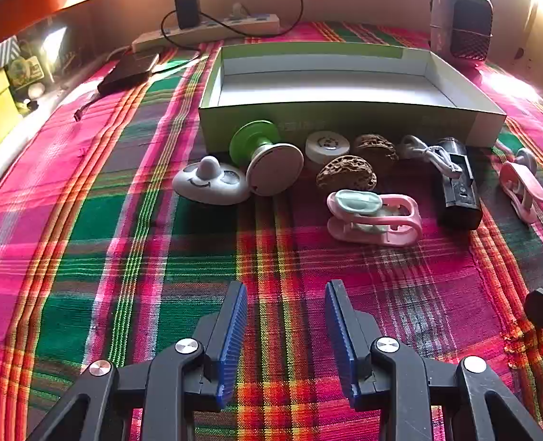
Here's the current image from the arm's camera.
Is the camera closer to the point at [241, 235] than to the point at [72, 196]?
Yep.
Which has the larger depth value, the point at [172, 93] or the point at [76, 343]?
The point at [172, 93].
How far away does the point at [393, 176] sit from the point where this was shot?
18 centimetres.
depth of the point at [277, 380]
10 centimetres.
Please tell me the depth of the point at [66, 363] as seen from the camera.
10 centimetres.
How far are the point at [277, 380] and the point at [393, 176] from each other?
14 centimetres.
